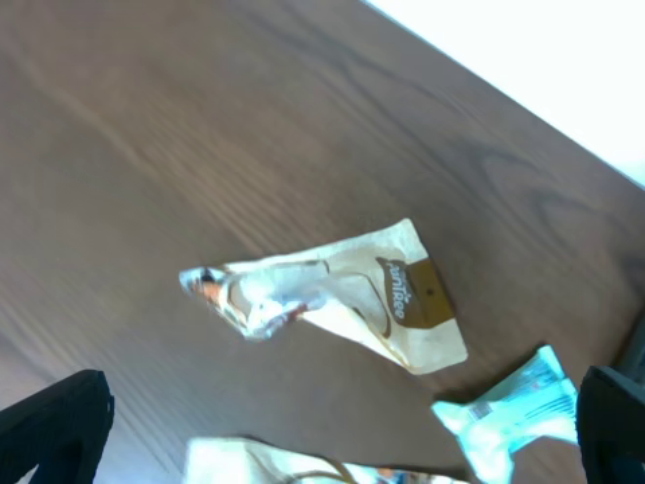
The distance from the camera to pixel (438, 414) comes out to 37 centimeters.
In the depth comparison of pixel (522, 293) and the teal packet at (516, 412), the closer one is the teal packet at (516, 412).
Between the cream packet at (341, 303) and pixel (157, 124), the one closer to the camera is the cream packet at (341, 303).
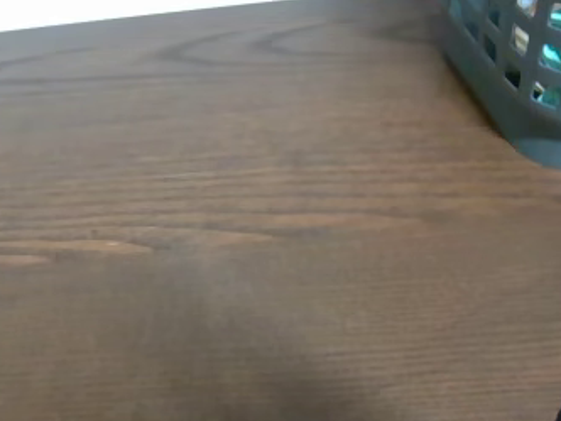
The distance from the camera to pixel (296, 36) comes out to 52 centimeters.
In the depth comparison of pixel (431, 279) and pixel (369, 93), the closer one is pixel (431, 279).
Between pixel (529, 418) and pixel (225, 105), the one closer to the camera is pixel (529, 418).
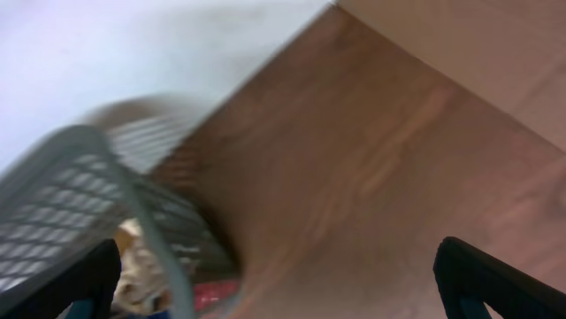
The distance from the camera to the white wall at (133, 53) comes out to 43 centimeters.
In the depth comparison of pixel (303, 283) and pixel (272, 99), the closer one is pixel (303, 283).
